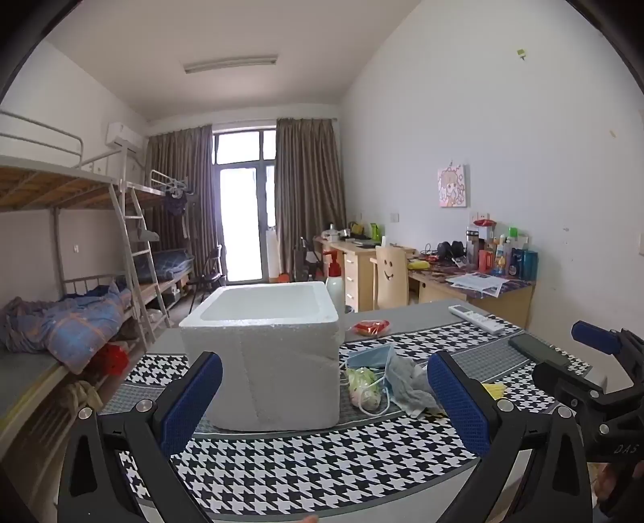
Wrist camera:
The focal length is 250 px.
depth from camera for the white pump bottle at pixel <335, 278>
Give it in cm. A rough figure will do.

Somewhere near 50 centimetres.

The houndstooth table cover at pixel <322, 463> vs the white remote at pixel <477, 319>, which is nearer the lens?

Pretty sure it's the houndstooth table cover.

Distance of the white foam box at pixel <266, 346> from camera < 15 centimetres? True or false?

false

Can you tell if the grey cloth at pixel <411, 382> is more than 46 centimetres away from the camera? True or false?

false

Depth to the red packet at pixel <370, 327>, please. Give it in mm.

About 549 millimetres from the camera.

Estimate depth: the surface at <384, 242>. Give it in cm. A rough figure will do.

I'd say 211 centimetres.

